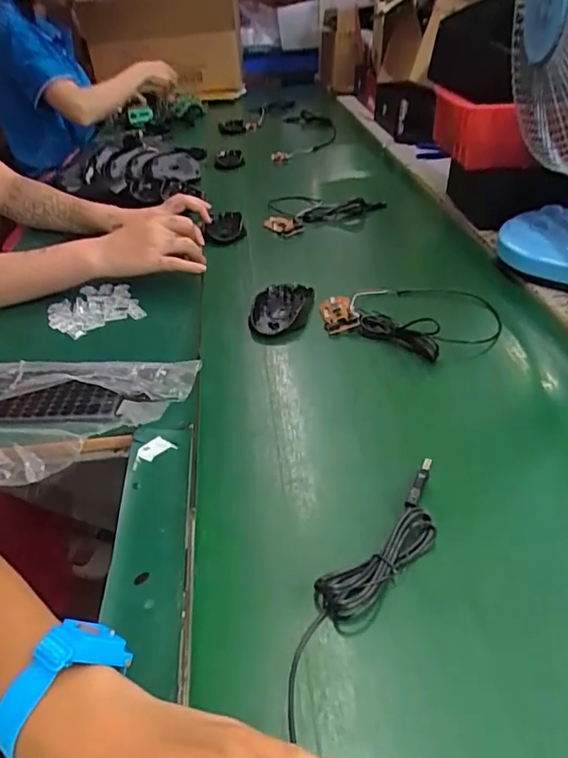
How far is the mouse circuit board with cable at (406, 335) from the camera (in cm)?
62.5
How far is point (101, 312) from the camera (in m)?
0.659
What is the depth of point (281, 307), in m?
0.653
